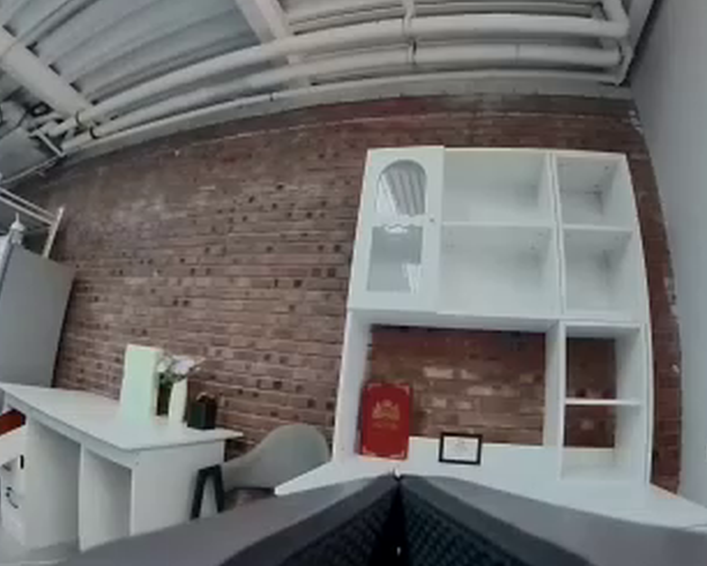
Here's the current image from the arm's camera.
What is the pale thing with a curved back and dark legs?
A chair

Could you estimate how far the shelf at (500, 278) is from the camera?
From the lens, the shelf at (500, 278) is about 1.32 m away.

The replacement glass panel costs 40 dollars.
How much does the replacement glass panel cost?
The replacement glass panel costs 40 dollars.

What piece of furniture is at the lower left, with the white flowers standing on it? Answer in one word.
Desk

Which one is less deep in the scene, pixel (197, 132) or pixel (546, 287)?
In the depth comparison of pixel (197, 132) and pixel (546, 287), the closer one is pixel (546, 287).

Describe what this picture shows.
A room with a brick wall, white furniture including a desk and a tall shelving unit, a chair, and pipes running along the ceiling, with a dark gripper at the bottom edge.

